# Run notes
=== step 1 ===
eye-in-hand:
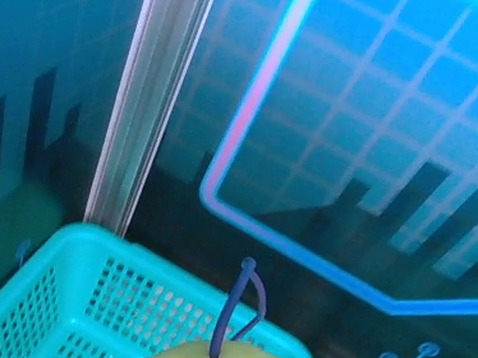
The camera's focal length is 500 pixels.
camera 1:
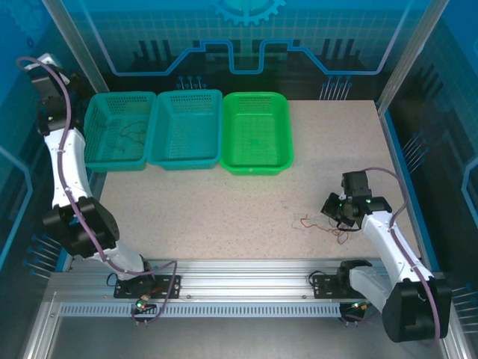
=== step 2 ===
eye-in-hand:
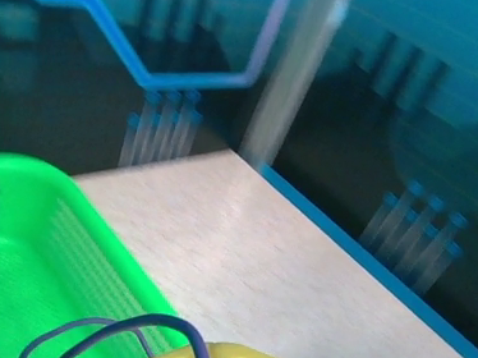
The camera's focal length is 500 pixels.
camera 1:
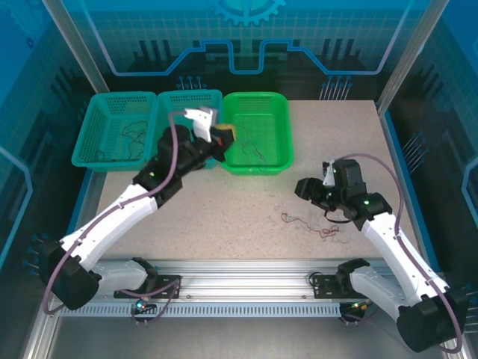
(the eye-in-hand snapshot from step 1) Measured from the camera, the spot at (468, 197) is 391 mm away.
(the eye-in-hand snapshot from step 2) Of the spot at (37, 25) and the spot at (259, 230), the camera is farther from the spot at (259, 230).
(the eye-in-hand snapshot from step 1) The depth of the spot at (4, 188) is 304 mm.
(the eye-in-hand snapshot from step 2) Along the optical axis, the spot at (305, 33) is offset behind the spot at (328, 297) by 132 mm.
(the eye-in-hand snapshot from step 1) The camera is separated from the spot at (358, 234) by 443 mm.
